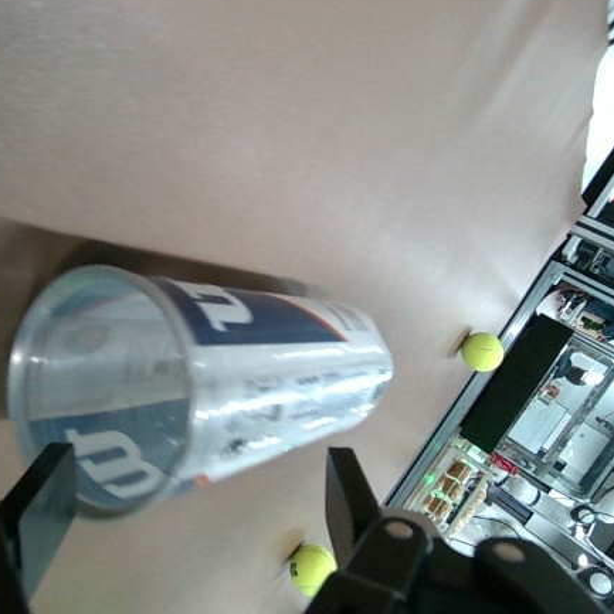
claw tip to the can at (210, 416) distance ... 0.026 metres.
